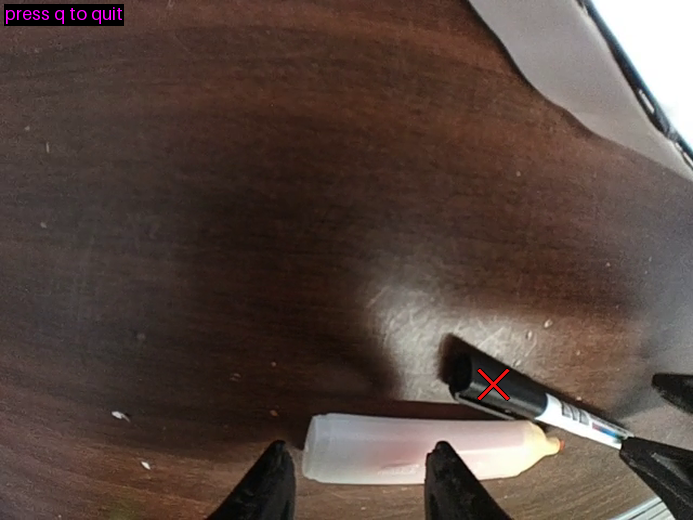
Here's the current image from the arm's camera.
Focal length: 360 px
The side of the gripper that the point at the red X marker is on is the right.
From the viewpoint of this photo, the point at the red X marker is 0.102 m away.
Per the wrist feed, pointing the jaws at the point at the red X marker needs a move up.
